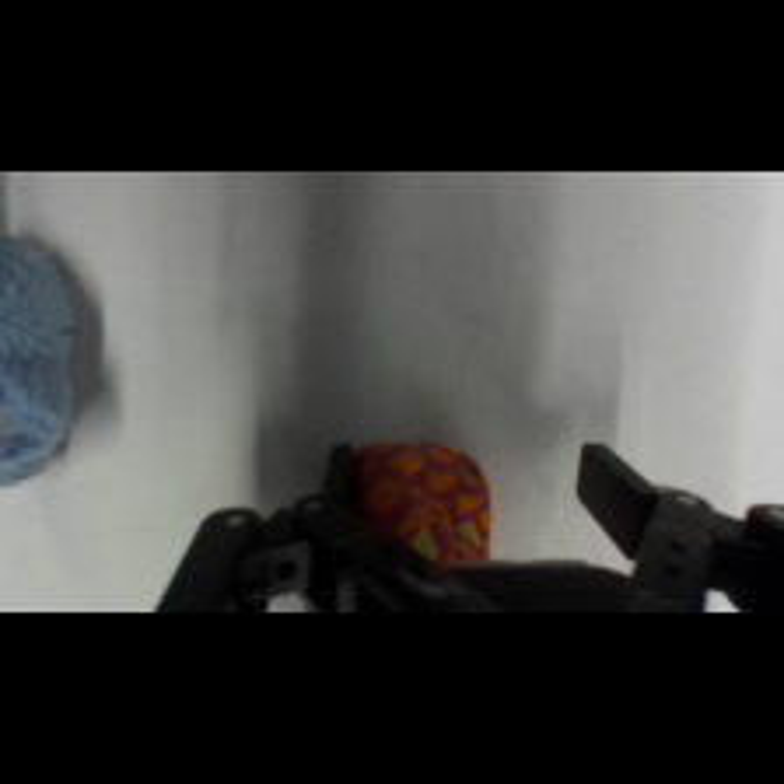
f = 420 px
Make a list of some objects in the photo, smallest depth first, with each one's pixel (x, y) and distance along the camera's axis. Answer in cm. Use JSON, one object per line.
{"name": "blue fuzzy cloth", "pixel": [36, 313], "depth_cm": 12.8}
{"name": "orange patterned beanbag", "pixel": [432, 498], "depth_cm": 13.1}

